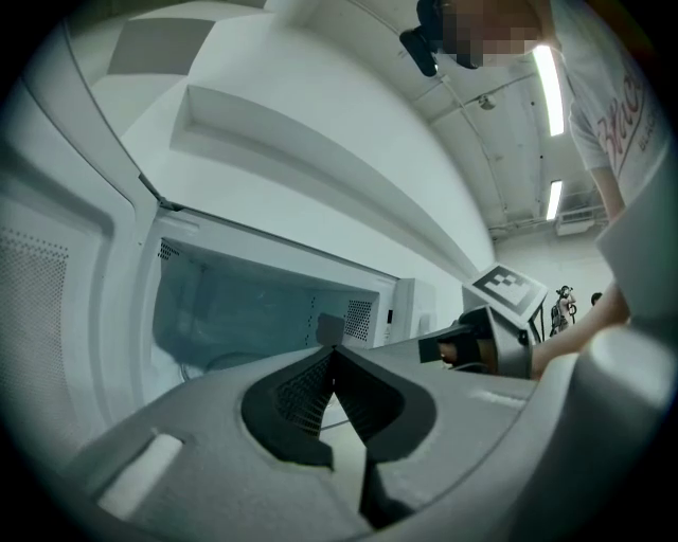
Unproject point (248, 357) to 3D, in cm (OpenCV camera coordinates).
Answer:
(-18.6, 19.0, 29.1)

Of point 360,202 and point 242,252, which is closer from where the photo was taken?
point 242,252

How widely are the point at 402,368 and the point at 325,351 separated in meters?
0.049

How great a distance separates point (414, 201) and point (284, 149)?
2.087ft

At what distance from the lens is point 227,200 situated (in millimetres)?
420

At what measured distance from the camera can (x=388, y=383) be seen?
0.058 m

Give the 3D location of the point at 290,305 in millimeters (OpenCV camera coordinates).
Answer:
(-125, 103, 430)

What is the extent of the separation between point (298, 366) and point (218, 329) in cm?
37.0

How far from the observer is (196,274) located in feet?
0.913

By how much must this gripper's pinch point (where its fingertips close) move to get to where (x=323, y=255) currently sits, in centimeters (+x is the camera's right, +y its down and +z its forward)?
(-2.3, -6.9, 8.5)

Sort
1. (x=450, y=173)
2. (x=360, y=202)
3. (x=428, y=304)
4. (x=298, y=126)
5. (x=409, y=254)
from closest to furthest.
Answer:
(x=428, y=304), (x=298, y=126), (x=360, y=202), (x=409, y=254), (x=450, y=173)

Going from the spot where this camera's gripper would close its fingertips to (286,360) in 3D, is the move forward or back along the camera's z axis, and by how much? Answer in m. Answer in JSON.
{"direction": "back", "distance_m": 0.028}

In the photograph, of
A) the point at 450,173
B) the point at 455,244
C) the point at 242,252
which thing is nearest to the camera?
the point at 242,252

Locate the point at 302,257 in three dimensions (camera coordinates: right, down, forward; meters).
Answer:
(-0.038, -0.012, 0.179)

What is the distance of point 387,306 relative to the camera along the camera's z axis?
25.3 cm

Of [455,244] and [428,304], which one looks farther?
[455,244]

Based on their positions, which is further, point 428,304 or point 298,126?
point 298,126

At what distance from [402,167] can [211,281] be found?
91.9 cm

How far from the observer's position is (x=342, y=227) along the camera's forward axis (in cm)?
65.3

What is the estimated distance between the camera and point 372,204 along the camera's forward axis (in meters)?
0.774

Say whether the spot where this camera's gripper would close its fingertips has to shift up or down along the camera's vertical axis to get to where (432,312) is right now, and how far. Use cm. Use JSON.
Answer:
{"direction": "down", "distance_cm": 2.4}

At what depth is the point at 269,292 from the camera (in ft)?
1.330

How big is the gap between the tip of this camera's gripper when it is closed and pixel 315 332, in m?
0.301

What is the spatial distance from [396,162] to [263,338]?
36.19 inches

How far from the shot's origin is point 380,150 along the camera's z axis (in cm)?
61.8

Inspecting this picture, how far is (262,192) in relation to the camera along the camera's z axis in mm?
484

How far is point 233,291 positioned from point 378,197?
0.730 meters
